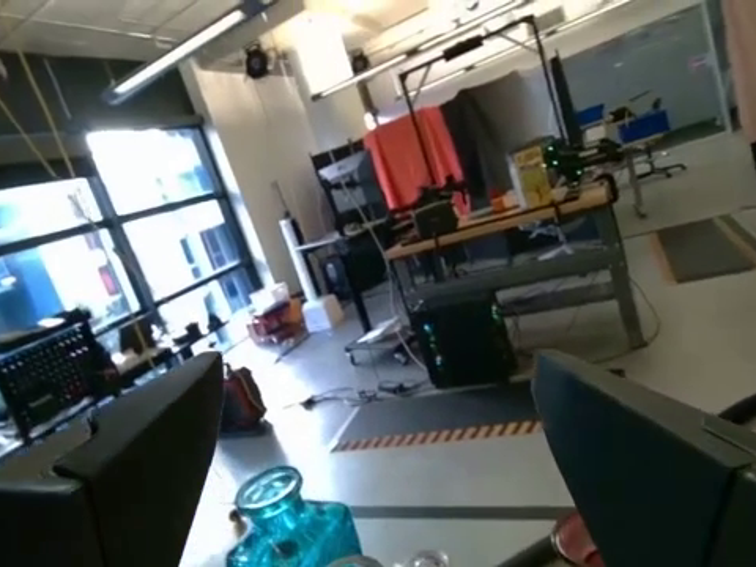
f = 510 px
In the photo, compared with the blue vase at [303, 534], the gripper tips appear higher.
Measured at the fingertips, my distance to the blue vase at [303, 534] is 26 cm.
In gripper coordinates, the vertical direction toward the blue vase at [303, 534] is down.
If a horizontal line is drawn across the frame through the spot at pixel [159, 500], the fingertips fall above it.
